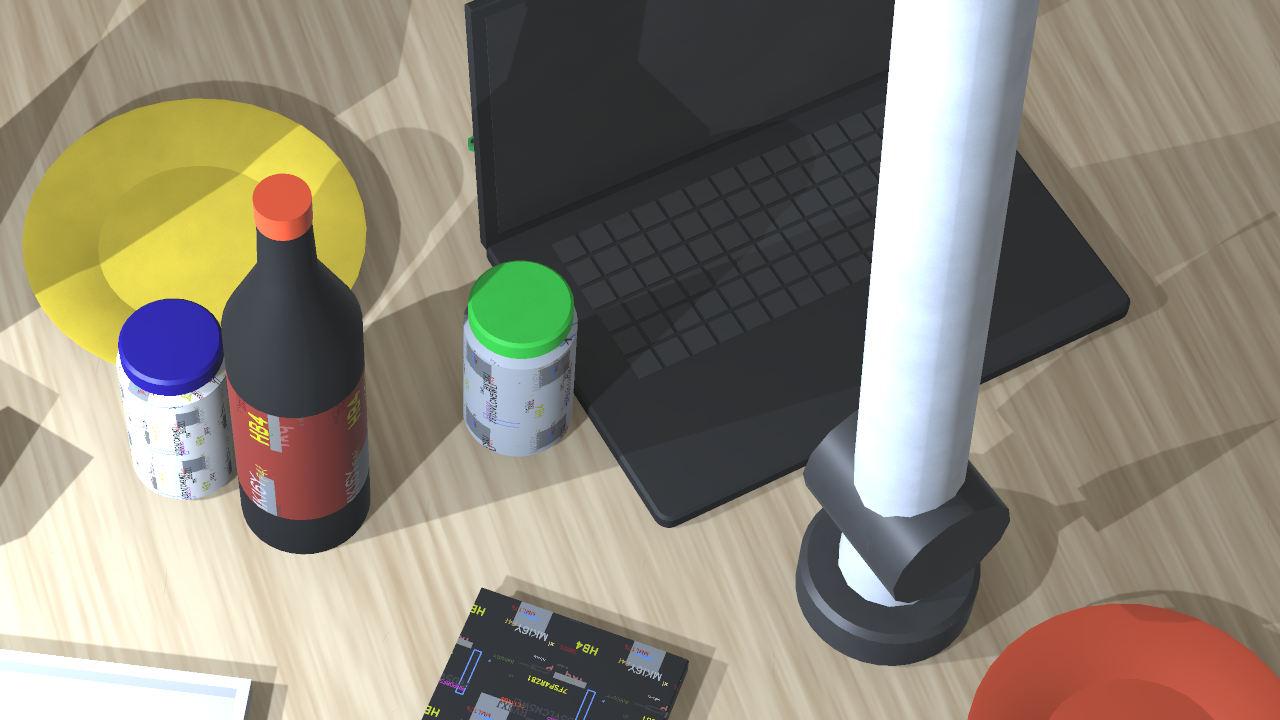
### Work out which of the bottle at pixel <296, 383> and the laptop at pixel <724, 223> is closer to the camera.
Between the bottle at pixel <296, 383> and the laptop at pixel <724, 223>, the one more in the foreground is the bottle.

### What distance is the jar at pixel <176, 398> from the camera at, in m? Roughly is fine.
Seen from the camera, the jar at pixel <176, 398> lies at a depth of 1.7 m.

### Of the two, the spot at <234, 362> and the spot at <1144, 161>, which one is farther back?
Checking the spot at <234, 362> against the spot at <1144, 161>, the farther from the camera turns out to be the spot at <1144, 161>.

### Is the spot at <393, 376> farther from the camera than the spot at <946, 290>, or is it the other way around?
Of the pair the spot at <393, 376> and the spot at <946, 290>, the one farther out is the spot at <393, 376>.

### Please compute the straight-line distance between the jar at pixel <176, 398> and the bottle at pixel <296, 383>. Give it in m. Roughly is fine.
The bottle at pixel <296, 383> lies at a distance from the jar at pixel <176, 398> of about 0.1 m.

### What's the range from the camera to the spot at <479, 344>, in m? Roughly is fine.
The camera sees the spot at <479, 344> at a depth of 1.8 m.

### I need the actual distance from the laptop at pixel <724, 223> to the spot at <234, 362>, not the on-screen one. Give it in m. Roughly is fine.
The distance from the laptop at pixel <724, 223> to the spot at <234, 362> is 0.4 m.

